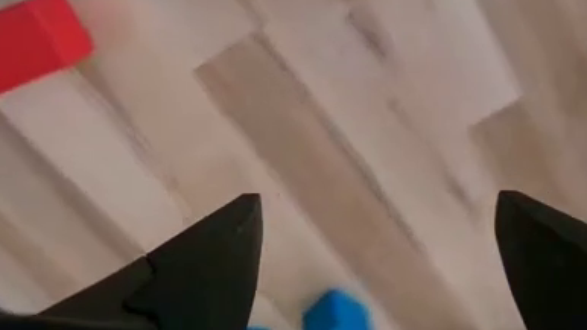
1. To slide the blue block @ [336, 326] horizontally in the image until it touches the small red bar @ [26, 41], which way does the blue block @ [336, 326] move, left or right?
a) left
b) right
a
2. If you're looking at the blue block @ [336, 326] in the image and want to look at the small red bar @ [26, 41] next, which way do you shift your gaze, left or right?
a) left
b) right
a
